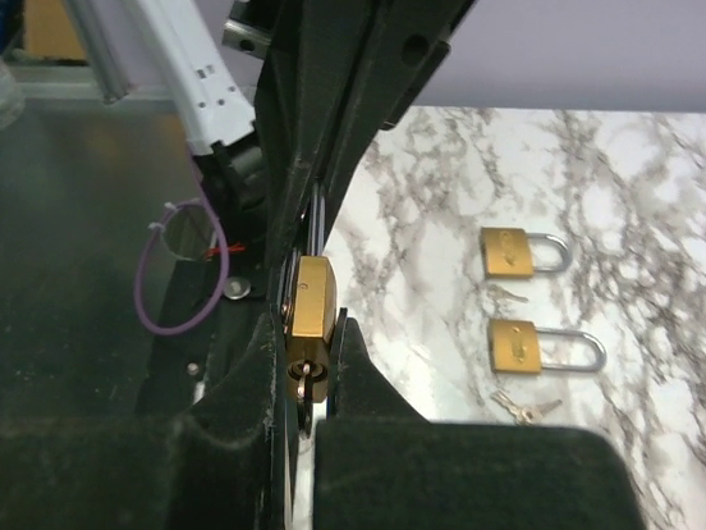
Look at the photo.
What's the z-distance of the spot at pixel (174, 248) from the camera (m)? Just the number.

0.591

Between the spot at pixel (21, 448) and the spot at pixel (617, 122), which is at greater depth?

spot at pixel (617, 122)

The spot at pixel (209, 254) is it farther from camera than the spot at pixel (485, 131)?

No

